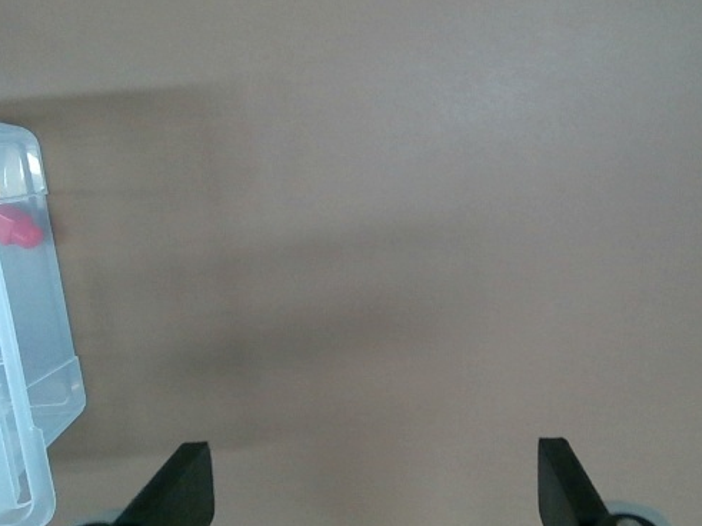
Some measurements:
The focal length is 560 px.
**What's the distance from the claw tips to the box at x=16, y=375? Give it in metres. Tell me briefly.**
approx 0.440m

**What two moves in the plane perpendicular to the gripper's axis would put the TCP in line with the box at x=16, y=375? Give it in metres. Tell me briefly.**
It's 0.319m left and 0.081m down in the gripper's frame.

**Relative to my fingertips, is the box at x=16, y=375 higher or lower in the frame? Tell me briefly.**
The box at x=16, y=375 is higher in the frame.

